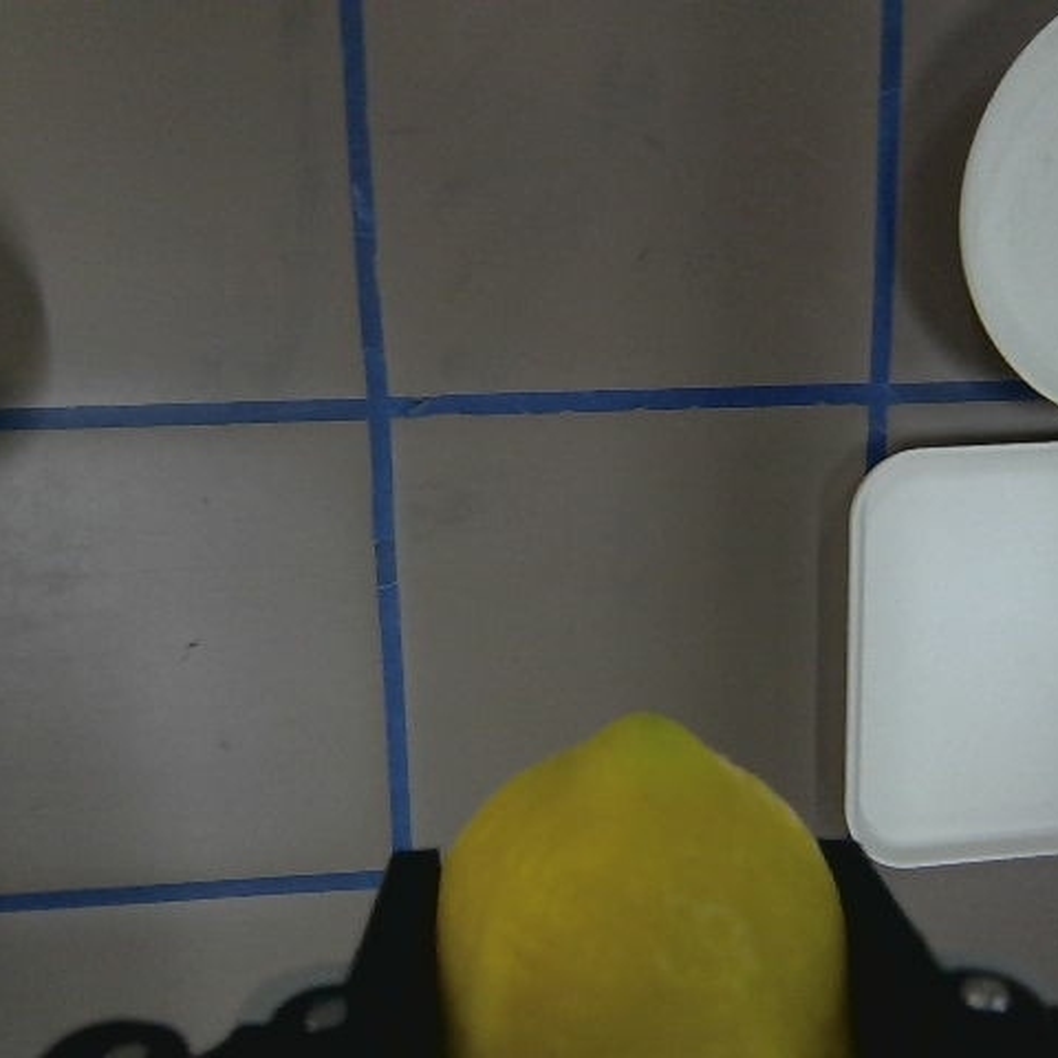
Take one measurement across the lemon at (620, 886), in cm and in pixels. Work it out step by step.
True size ≈ 5.2 cm
Opposite edges: (441, 886), (834, 886)
Apparent size = 834 - 441 = 393 px
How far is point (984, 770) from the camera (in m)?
0.54
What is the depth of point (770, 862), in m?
0.13
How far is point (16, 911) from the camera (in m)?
0.51
